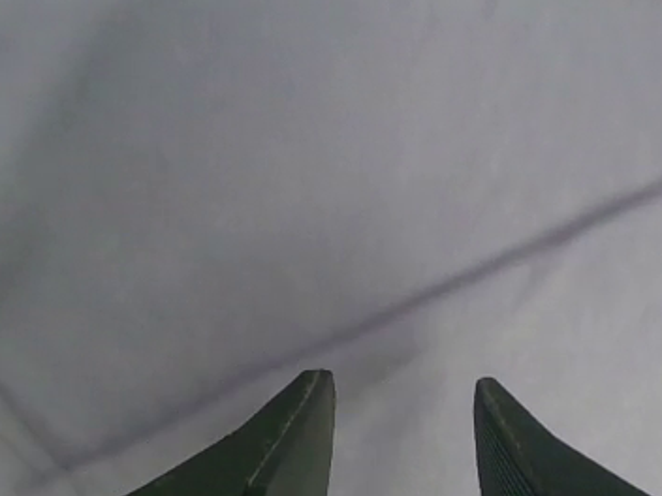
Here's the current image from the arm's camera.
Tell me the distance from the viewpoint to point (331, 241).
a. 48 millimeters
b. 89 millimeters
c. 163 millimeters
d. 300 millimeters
c. 163 millimeters

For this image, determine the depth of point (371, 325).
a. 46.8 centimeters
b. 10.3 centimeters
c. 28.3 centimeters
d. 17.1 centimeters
d. 17.1 centimeters

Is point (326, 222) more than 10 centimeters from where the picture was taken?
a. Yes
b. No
a. Yes

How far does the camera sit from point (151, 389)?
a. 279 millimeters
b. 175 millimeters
b. 175 millimeters

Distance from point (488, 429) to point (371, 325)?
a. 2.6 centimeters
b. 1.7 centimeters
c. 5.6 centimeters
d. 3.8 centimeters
c. 5.6 centimeters

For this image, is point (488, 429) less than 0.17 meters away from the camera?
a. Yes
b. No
a. Yes

